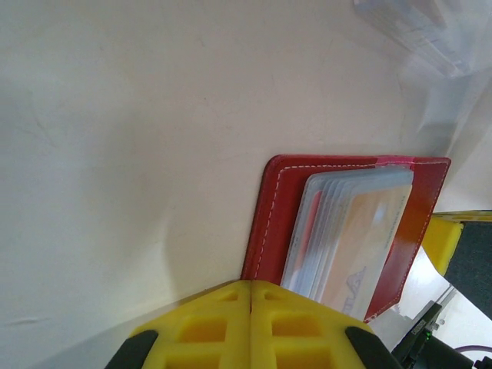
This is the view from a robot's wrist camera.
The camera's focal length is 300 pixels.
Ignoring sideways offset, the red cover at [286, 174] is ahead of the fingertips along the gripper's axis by 0.3 in.
